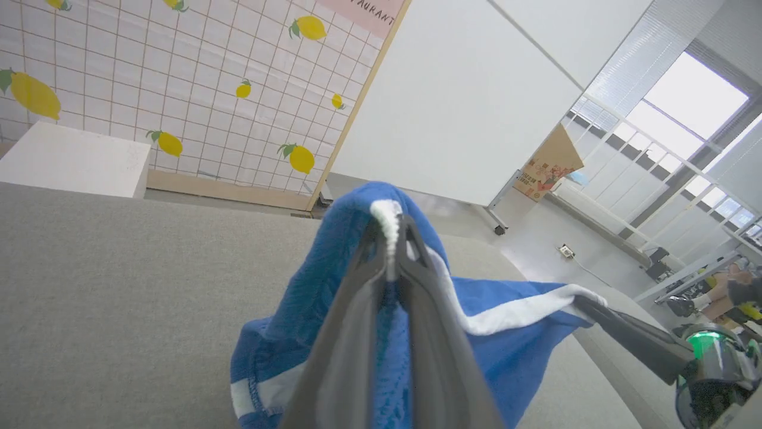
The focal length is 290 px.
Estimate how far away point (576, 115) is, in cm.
309.6
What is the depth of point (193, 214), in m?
0.35
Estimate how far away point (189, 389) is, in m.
0.21
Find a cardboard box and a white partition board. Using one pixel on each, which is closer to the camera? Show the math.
Cardboard box: at (554, 161), depth ~ 265.5 cm
White partition board: at (469, 99), depth ~ 115.9 cm
Compare the depths: 115.9 < 265.5
Closer to the camera: white partition board
